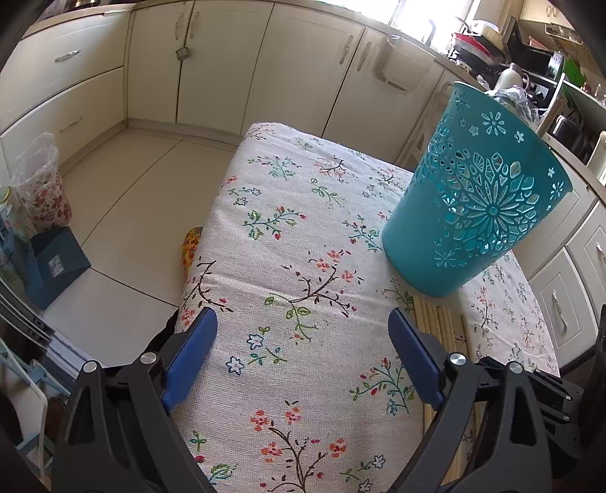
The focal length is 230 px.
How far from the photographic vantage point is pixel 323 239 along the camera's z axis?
0.610ft

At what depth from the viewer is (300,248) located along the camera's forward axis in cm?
17.3

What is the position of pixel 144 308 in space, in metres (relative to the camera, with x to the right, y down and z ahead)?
(-0.392, 0.157, 0.474)

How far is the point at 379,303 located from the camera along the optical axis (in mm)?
162

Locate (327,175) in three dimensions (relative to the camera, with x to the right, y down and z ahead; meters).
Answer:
(0.030, -0.079, 0.252)

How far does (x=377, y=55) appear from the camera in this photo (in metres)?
0.65

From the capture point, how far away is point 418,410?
0.11 m

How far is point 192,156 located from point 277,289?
3.256 ft

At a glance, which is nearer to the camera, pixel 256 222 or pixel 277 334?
pixel 277 334

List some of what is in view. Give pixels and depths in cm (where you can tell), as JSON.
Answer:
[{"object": "floral tablecloth", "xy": [303, 235], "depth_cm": 18.2}, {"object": "floral bag", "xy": [41, 189]}, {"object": "blue box", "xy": [57, 261]}, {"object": "teal cut-out basket", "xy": [477, 197], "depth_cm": 11.4}]

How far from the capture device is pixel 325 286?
0.516ft

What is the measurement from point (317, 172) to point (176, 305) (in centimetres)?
47.9

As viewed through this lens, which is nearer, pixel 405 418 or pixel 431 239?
pixel 405 418

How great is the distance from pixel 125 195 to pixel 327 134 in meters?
0.87

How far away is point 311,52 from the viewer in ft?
2.22

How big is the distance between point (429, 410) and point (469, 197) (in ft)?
0.47

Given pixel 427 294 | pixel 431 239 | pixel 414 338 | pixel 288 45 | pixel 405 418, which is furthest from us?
pixel 288 45

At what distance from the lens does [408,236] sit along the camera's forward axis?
0.17 meters
